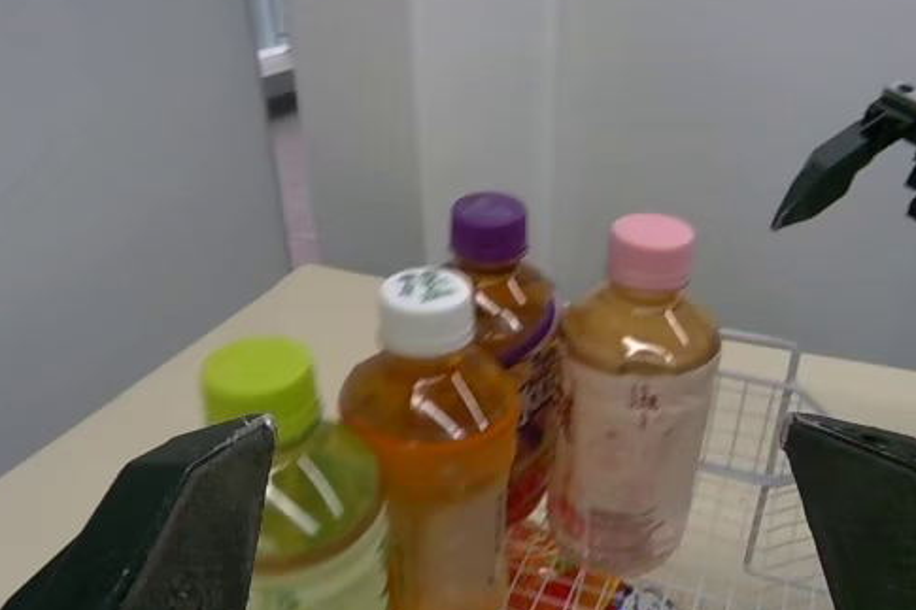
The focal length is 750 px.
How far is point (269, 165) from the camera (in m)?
0.98
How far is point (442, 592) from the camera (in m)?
0.25
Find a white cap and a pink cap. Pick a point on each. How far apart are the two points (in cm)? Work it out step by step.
White cap: at (429, 318), depth ≈ 20.5 cm
Pink cap: at (650, 252), depth ≈ 23.4 cm
Offset across the image ≈ 7.2 cm
Depth offset = 23.4 − 20.5 = 2.9 cm
Distance = √(offset across the image² + depth offset²) = √(7.2² + 2.9²) = 7.8 cm
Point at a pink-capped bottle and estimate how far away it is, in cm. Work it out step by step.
Location: (643, 346)
Edge pixels: (562, 390), (711, 400)
Size in pixels = √((711 − 562)² + (400 − 390)²) = 149 px
Physical size ≈ 5.2 cm
Depth = focal length × physical size / size in pixels = 750 × 5.2 / 149 = 26.2 cm
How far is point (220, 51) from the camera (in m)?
0.85
